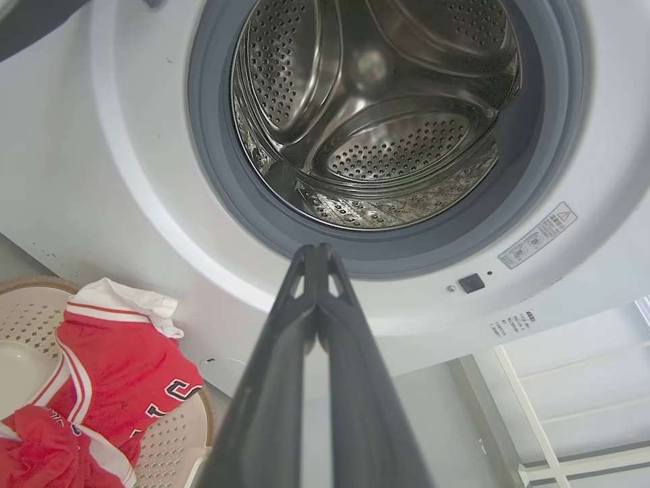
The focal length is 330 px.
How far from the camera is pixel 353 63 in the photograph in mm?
612

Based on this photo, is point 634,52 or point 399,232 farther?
point 399,232

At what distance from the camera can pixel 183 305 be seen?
0.45 meters

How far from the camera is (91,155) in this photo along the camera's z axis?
330mm

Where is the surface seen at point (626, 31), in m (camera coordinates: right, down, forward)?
(0.218, -0.154, 0.227)

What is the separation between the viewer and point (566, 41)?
9.37 inches

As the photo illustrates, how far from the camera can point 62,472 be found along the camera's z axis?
30.6 cm

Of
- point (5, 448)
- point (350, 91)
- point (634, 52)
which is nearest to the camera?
point (634, 52)

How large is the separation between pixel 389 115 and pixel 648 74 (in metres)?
0.46

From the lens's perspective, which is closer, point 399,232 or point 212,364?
point 399,232

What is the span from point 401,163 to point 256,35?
383 mm

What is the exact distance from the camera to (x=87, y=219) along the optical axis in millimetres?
385

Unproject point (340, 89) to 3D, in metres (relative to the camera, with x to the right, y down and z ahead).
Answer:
(0.028, -0.300, 0.642)

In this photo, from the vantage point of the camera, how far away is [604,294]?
345mm

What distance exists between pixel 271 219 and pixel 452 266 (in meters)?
0.21

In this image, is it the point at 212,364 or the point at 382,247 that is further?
the point at 212,364

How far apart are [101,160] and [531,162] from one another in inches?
16.24

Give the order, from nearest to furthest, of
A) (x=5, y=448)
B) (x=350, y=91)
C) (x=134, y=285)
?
(x=5, y=448)
(x=134, y=285)
(x=350, y=91)

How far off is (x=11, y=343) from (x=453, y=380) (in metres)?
1.66

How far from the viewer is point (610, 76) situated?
0.809 ft

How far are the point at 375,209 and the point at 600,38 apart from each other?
1.620ft

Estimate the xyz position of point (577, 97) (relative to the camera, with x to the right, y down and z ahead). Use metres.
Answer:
(0.199, -0.115, 0.256)

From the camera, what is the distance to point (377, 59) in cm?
60.3
